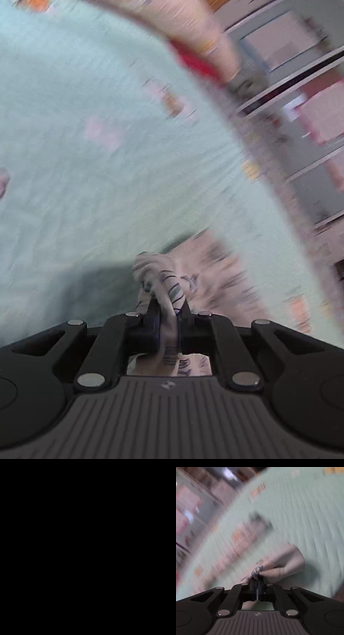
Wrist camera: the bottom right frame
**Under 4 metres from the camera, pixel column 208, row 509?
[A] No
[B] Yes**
[B]

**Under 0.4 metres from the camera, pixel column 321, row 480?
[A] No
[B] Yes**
[B]

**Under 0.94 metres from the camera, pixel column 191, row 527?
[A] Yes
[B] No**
[B]

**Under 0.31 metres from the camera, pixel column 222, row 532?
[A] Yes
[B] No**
[B]

